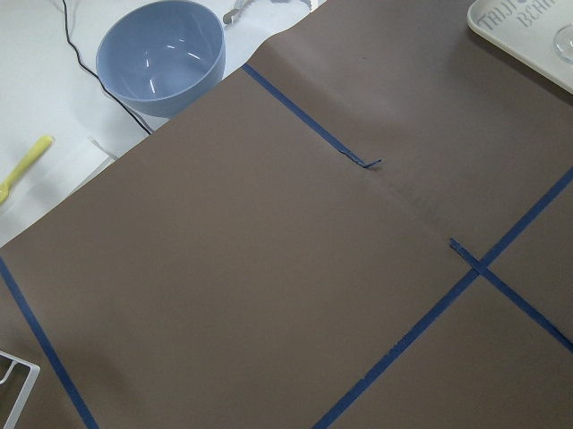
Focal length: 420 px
**Question:** For this image, determine the depth of the surface at column 507, row 350. I need it in mm. Format: JSON
**Answer:** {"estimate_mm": 400}

**Question:** What's the depth to the surface at column 14, row 372? I need it in mm. Format: JSON
**Answer:** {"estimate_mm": 445}

**Question:** Let me know the depth of the surface at column 334, row 257. I need it in mm. Format: JSON
**Answer:** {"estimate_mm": 456}

**Question:** Compute the depth of the surface at column 553, row 310 in camera coordinates. I need it in mm. Format: JSON
**Answer:** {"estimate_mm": 409}

